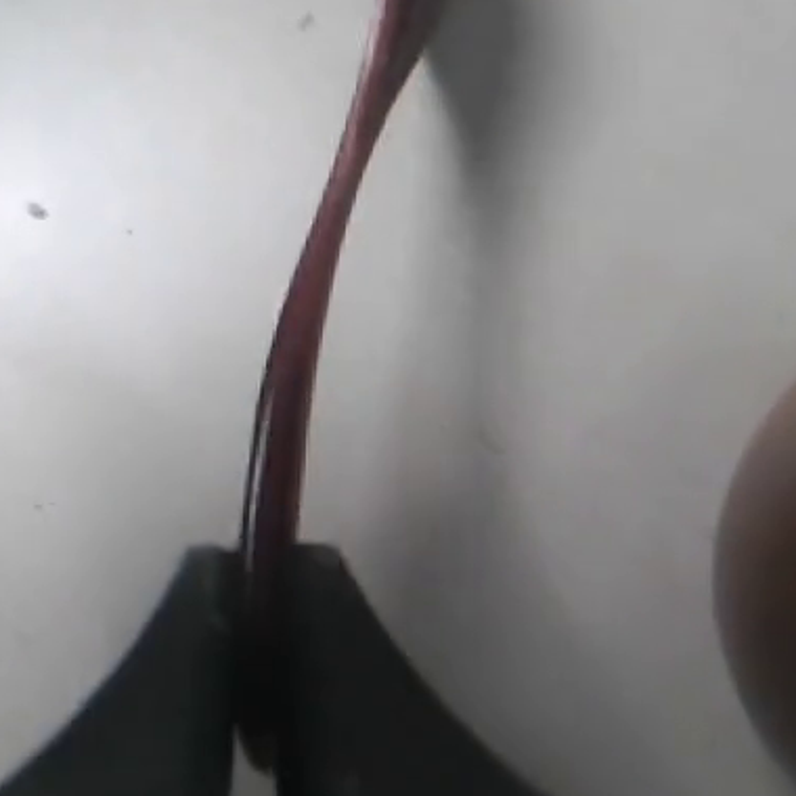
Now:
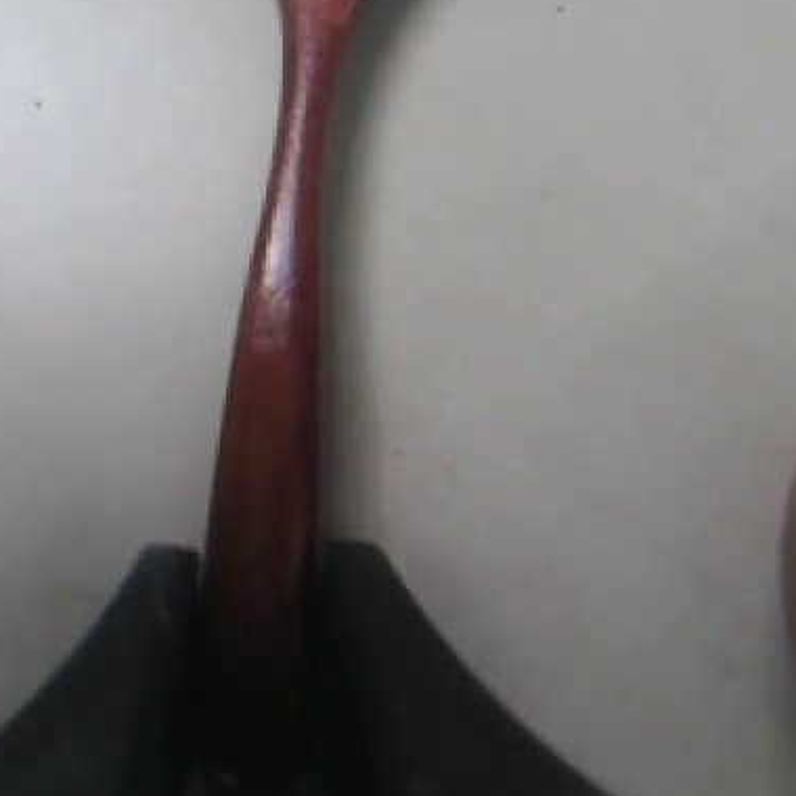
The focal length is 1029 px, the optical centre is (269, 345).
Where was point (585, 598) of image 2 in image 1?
[600, 507]
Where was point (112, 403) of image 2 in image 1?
[221, 438]
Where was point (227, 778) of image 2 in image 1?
moved
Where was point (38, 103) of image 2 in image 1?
[126, 231]
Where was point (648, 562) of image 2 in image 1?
[644, 471]
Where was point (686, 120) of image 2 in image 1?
[615, 123]
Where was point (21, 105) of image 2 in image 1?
[114, 236]
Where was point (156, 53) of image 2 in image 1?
[202, 173]
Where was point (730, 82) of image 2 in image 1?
[645, 85]
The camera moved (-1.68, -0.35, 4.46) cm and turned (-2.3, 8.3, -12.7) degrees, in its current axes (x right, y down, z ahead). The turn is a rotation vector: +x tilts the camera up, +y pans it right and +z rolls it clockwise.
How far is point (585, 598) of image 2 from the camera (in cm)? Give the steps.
Match in image 1: (600, 507)
Lens distortion: small
Without the rotation = (600, 507) rotated by (2.3, -8.3, 12.7) degrees = (404, 511)
Disparity in x = 404 - 585 = -181 px
Pixels from centre = 404 - 269 = 135 px
Depth = (focal length × move right - pixels from centre × move ahead) / disparity = (1029 × (-1.68) - 135 × 4.46) / (-181) = (-1728.72 - 602.1) / (-181) = -2330.82 / (-181) = 12.9 cm
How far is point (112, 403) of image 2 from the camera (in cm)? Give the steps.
Match in image 1: (221, 438)
Lens distortion: small
Without the rotation = (221, 438) rotated by (2.3, -8.3, 12.7) degrees = (56, 368)
Disparity in x = 56 - 112 = -56 px
Pixels from centre = 56 - 269 = -213 px
Depth = (focal length × move right - pixels from centre × move ahead) / disparity = (1029 × (-1.68) - (-213) × 4.46) / (-56) = (-1728.72 - (-949.98)) / (-56) = -778.74 / (-56) = 13.9 cm
